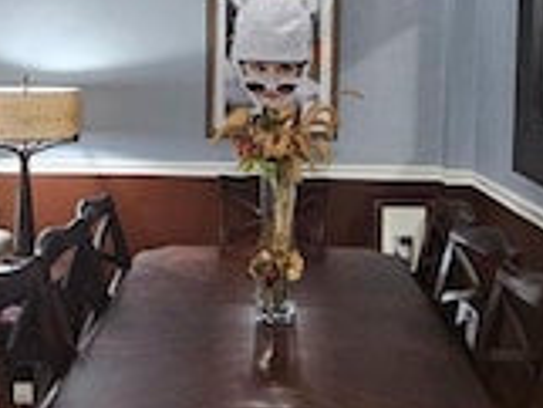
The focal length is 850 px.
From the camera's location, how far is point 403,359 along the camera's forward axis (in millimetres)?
1952

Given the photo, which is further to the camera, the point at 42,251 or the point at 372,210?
the point at 372,210

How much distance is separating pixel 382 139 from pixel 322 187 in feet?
2.11

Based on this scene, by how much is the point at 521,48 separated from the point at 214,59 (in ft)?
4.68

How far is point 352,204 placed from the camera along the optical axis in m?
3.96

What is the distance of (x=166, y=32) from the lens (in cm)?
381

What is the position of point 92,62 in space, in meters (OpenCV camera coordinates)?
(-0.82, -0.66, 3.84)

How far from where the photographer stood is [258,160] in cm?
211

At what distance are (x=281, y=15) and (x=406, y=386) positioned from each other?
7.64 ft

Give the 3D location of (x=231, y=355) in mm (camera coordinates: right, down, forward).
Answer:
(-92, 334, 1951)

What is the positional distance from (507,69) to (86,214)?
162cm

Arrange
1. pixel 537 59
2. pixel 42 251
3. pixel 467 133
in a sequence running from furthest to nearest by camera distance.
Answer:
pixel 467 133 → pixel 537 59 → pixel 42 251

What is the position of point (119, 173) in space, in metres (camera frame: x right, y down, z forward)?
(-0.70, -0.15, 3.91)

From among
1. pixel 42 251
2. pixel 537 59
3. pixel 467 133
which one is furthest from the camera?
pixel 467 133

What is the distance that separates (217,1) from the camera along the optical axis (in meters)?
3.76

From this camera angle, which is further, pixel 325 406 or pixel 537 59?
pixel 537 59

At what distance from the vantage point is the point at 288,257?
2.17 metres

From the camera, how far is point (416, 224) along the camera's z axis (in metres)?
3.91

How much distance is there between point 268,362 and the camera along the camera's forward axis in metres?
1.91

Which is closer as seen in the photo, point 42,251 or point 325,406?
point 325,406

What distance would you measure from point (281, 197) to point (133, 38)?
6.34ft

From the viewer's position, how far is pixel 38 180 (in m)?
3.91

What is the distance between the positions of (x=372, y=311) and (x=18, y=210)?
2005 millimetres
